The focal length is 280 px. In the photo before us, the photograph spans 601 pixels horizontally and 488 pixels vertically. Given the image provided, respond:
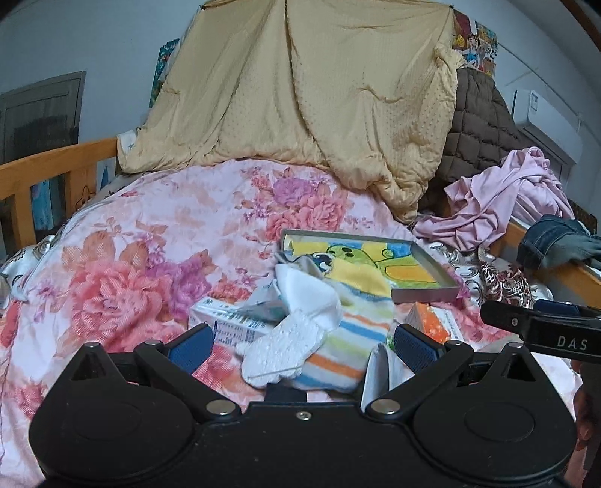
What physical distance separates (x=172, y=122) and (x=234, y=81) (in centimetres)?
29.2

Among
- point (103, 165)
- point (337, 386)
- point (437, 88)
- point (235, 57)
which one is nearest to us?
point (337, 386)

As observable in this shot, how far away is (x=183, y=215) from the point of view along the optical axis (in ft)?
1.761

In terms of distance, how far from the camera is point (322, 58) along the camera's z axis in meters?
0.977

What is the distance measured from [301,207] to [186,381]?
2.484ft

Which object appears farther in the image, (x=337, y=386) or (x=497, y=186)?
(x=497, y=186)

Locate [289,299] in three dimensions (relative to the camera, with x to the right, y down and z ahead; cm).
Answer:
(-1.7, 4.9, 33.2)

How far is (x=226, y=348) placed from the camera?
315mm

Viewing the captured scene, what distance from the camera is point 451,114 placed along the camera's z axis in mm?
807

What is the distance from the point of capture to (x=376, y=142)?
3.291 ft

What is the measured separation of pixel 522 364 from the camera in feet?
0.230

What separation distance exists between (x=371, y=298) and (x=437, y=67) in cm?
101.7

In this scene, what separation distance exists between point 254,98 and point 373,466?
1082mm

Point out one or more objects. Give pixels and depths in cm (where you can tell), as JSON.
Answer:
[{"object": "grey cloth", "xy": [306, 261]}, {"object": "wooden rail", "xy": [45, 169]}, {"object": "white carton", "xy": [225, 323], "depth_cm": 33.4}, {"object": "white fluffy sock", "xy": [289, 334], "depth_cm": 29.2}, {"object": "yellow quilt", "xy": [301, 105], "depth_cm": 95.7}, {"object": "striped yellow sock", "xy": [351, 330], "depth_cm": 30.2}]

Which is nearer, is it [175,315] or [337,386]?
[337,386]

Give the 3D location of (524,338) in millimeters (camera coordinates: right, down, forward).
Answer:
(148, 53, 139)

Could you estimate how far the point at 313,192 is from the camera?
0.844 metres

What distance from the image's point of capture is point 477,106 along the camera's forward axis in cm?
77.3
